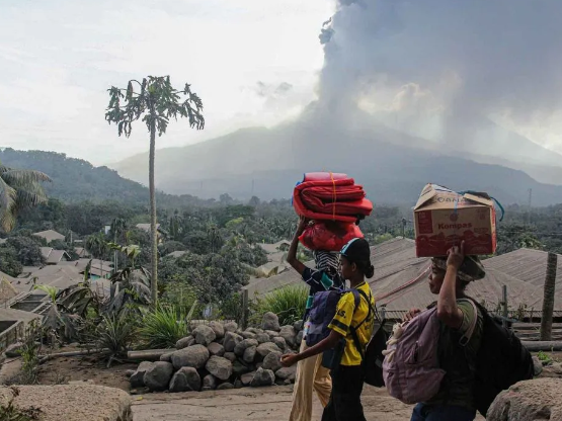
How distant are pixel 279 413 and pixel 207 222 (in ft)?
198

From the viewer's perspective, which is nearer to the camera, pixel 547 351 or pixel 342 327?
pixel 342 327

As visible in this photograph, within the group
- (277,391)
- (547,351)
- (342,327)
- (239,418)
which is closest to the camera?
(342,327)

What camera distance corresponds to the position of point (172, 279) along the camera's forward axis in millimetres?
24975

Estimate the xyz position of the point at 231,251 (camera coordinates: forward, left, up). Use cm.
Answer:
(3593, 312, -260)

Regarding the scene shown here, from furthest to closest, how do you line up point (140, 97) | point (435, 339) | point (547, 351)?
point (140, 97) > point (547, 351) > point (435, 339)

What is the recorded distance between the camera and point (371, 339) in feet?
11.4

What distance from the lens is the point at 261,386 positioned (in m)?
7.42

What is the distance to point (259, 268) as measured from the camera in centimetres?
3401

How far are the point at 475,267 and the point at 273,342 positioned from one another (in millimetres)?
5572

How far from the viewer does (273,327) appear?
8.76 metres

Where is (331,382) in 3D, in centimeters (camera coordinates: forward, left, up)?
(380, -34, -116)

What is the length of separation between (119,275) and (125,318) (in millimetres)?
1697

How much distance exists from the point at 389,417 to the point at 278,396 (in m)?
1.56

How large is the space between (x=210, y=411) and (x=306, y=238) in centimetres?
311

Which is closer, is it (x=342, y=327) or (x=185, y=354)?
(x=342, y=327)

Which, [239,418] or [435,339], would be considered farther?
[239,418]

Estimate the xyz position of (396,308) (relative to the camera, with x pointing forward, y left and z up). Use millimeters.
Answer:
(10052, -2078, -1760)

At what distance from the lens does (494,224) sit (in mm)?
2877

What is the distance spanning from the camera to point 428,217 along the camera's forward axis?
2.91 metres

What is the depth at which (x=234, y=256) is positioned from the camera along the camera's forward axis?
32.3m

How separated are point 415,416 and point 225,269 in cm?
2389

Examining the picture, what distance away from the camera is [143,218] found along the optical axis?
74.9 metres
